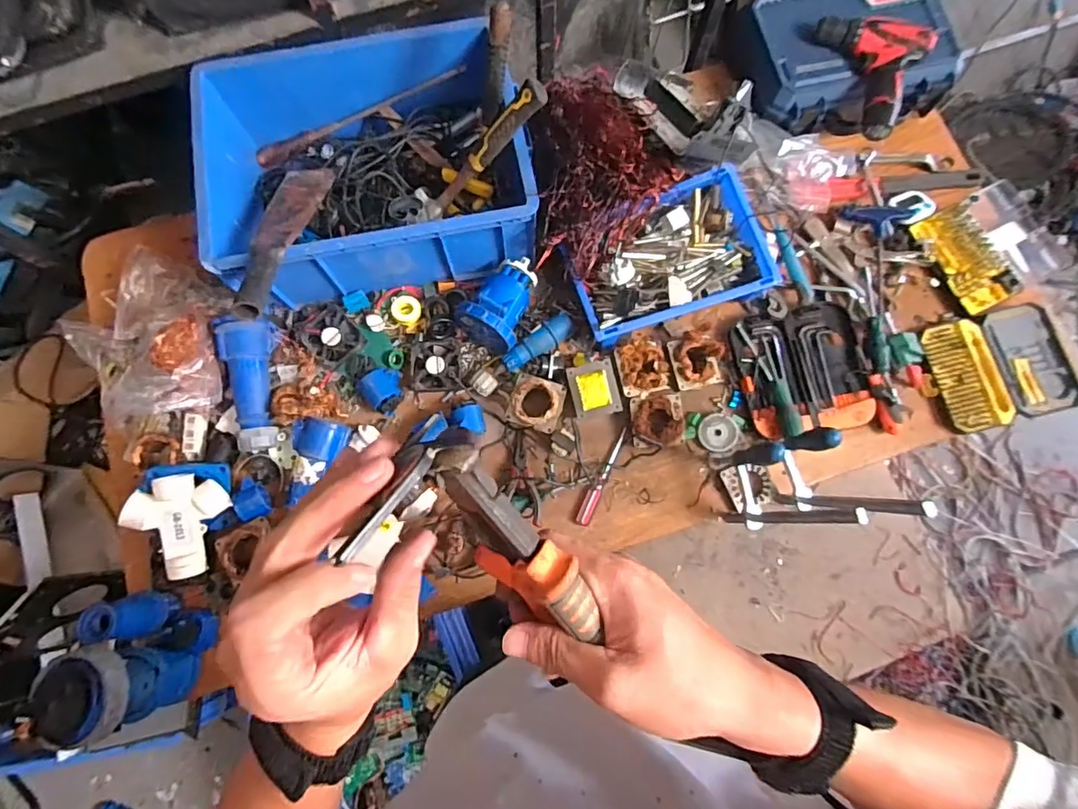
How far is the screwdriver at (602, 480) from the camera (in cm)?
84.2
